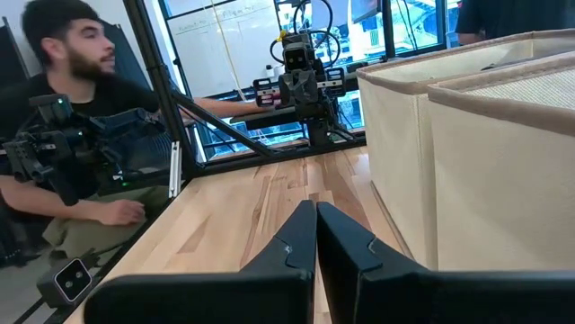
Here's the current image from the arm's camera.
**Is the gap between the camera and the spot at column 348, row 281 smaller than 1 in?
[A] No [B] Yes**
[A]

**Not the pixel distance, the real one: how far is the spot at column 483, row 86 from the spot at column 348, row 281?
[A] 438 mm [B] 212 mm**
[B]

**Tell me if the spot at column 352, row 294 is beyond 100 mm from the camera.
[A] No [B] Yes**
[A]

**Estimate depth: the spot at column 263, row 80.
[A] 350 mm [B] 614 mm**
[B]

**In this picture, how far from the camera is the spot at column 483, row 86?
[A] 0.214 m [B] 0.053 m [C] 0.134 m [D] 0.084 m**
[A]

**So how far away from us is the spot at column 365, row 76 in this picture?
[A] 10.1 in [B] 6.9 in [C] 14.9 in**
[C]

